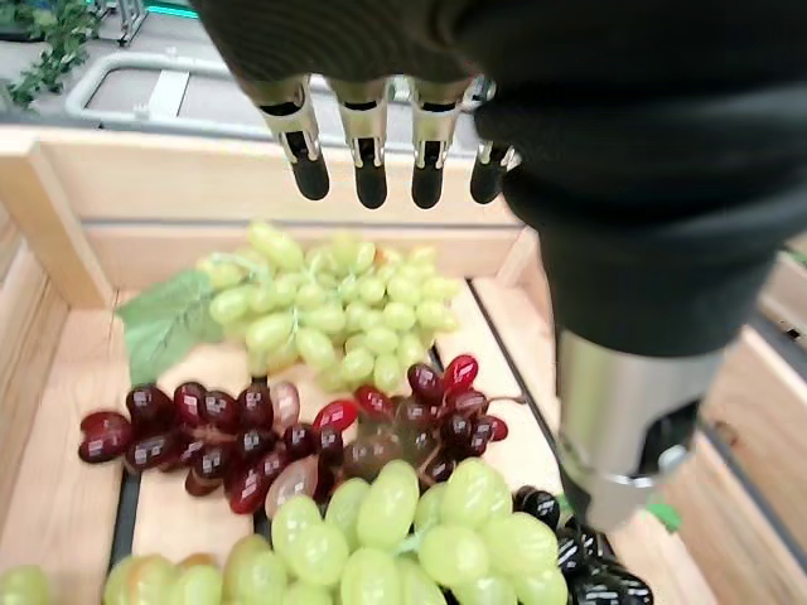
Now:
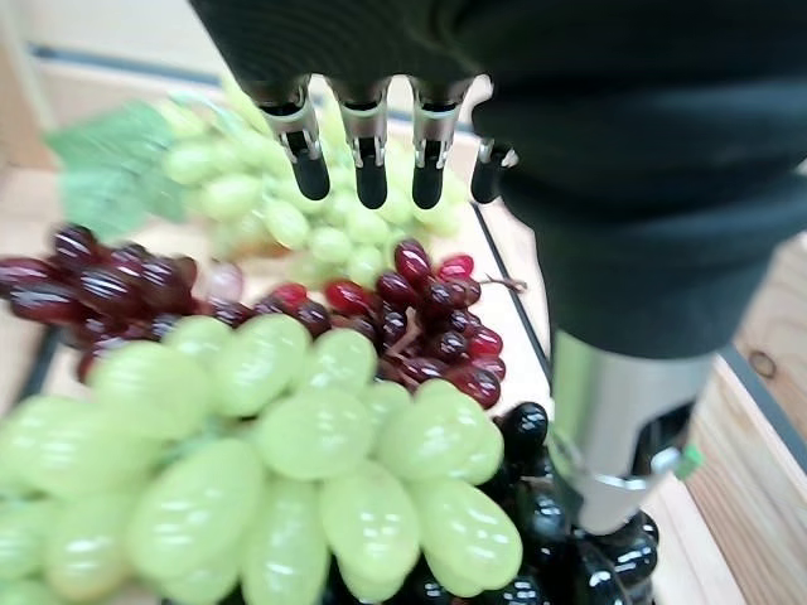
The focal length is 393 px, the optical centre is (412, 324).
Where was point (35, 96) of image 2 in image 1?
[87, 253]
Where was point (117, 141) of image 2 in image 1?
[169, 298]
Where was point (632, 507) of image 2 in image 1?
on the gripper
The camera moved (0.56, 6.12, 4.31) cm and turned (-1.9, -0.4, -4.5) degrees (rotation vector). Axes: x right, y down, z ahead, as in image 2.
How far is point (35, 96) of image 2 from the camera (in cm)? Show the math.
Same point in image 1: (87, 253)
Lens distortion: small
Without the rotation = (87, 253) rotated by (1.9, 0.4, 4.5) degrees = (96, 215)
Parallax in y = 215 − 96 = 119 px
Pixels from centre = 215 − 324 = -109 px
Depth = (focal length × move down − pixels from centre × move ahead) / parallax = (393 × 6.12 − (-109) × 4.31) / 119 = (2405.16 − (-469.79)) / 119 = 2874.95 / 119 = 24.2 cm
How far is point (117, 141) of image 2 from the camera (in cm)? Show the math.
Same point in image 1: (169, 298)
Lens distortion: small
Without the rotation = (169, 298) rotated by (1.9, 0.4, 4.5) degrees = (175, 266)
Parallax in y = 266 − 141 = 125 px
Pixels from centre = 266 − 324 = -58 px
Depth = (focal length × move down − pixels from centre × move ahead) / parallax = (393 × 6.12 − (-58) × 4.31) / 125 = (2405.16 − (-249.98)) / 125 = 2655.14 / 125 = 21.2 cm
